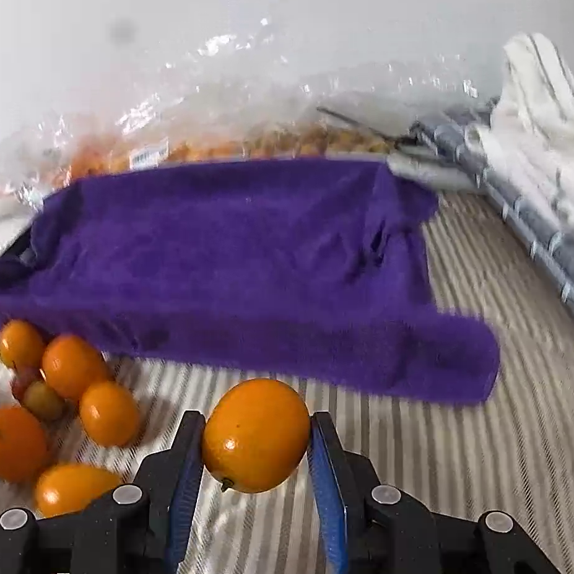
The breadth of the smaller orange fruit located at (255, 434) is about 0.032 m.
Checking the purple towel located at (237, 263) against the smaller orange fruit located at (255, 434), the farther from the camera turns out to be the purple towel.
